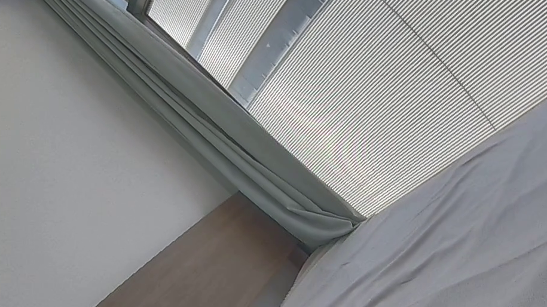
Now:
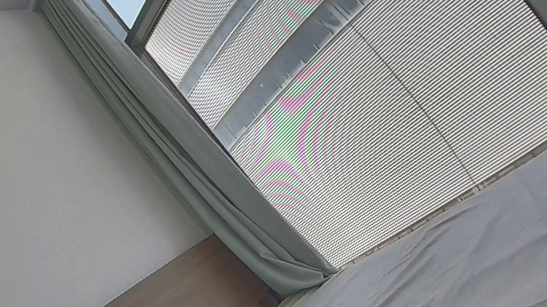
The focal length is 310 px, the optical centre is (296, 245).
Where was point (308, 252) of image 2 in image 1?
[336, 202]
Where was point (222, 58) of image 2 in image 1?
[225, 21]
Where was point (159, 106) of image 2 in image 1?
[170, 69]
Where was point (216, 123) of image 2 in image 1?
[227, 86]
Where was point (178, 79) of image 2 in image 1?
[185, 44]
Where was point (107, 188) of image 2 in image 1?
[127, 157]
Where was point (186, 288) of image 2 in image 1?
[216, 247]
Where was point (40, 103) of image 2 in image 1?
[49, 83]
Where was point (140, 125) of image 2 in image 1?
[153, 91]
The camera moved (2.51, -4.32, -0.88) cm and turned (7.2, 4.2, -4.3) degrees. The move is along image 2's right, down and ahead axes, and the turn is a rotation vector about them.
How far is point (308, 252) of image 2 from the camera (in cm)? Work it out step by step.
Match in image 1: (336, 202)
Lens distortion: small
With the camera's turn undone = (336, 202) rotated by (-7.2, -4.2, 4.3) degrees = (314, 244)
Disparity in y = 244 - 252 = -8 px, too small to triangulate
Depth ≈ 136.0 cm
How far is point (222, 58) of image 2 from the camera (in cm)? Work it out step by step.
Match in image 1: (225, 21)
Lens distortion: too large to triangulate
Depth ≈ 125.0 cm
